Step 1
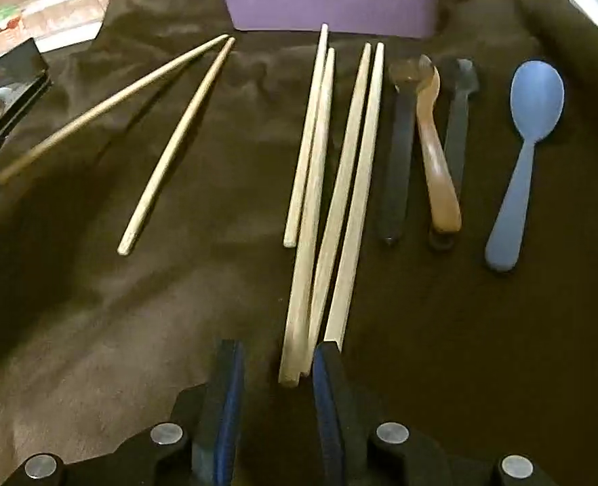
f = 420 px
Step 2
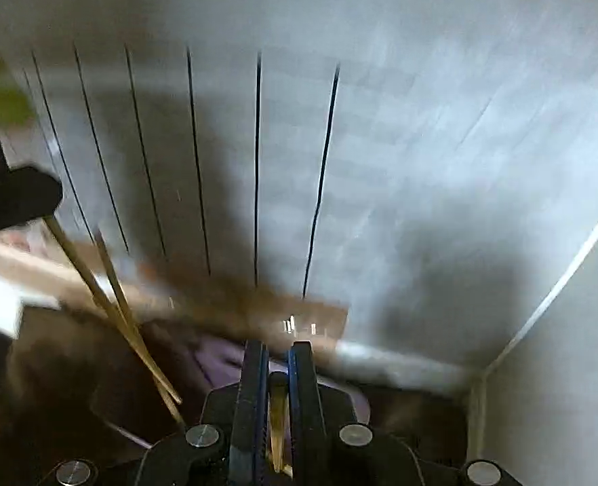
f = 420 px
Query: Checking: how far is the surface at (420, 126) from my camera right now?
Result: around 21 cm
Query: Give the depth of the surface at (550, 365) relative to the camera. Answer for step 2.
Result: around 25 cm
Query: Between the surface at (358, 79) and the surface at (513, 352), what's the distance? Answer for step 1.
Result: around 18 cm
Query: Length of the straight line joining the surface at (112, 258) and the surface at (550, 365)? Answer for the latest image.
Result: around 38 cm
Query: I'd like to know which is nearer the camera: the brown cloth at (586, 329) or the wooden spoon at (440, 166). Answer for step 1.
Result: the brown cloth
